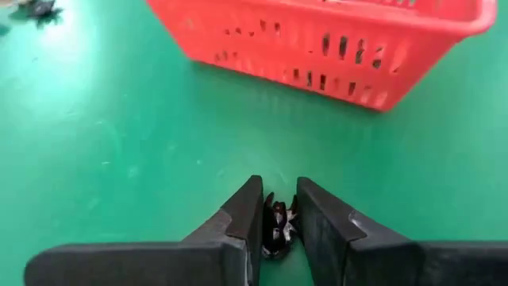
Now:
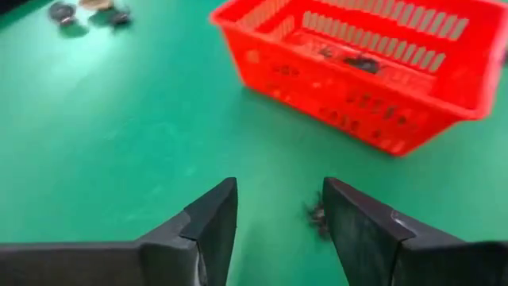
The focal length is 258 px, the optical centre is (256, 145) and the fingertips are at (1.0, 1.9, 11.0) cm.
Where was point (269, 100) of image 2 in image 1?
[221, 72]
